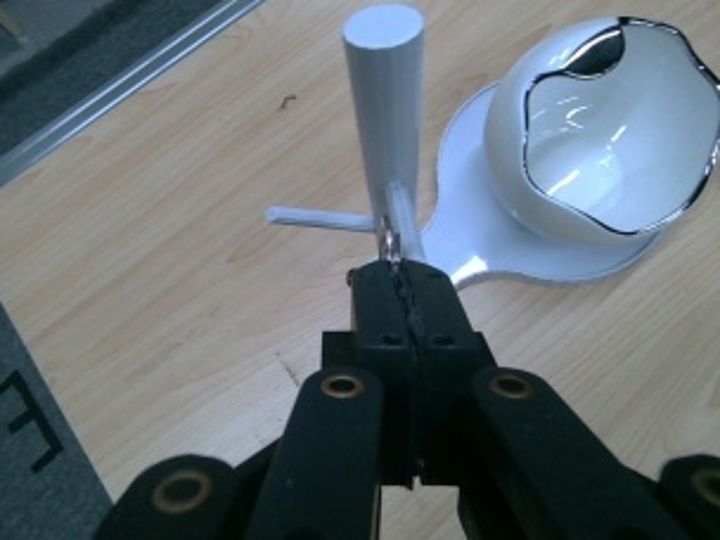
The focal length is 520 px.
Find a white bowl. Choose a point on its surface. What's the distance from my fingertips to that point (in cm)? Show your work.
Where the fingertips would meet: pixel (387, 309), depth ≈ 11.4 cm
White bowl: pixel (609, 112), depth ≈ 35.3 cm
Ahead = object depth - fingertip depth = 35.3 - 11.4 = 23.9 cm
Right of the fingertips ≈ 17.4 cm
Down from the fingertips ≈ -12.0 cm
Total distance = √(ahead² + right² + down²) = √(23.9² + 17.4² + (-12.0)²) = 31.9 cm
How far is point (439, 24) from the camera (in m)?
0.43
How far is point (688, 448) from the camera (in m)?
0.32
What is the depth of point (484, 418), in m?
0.07
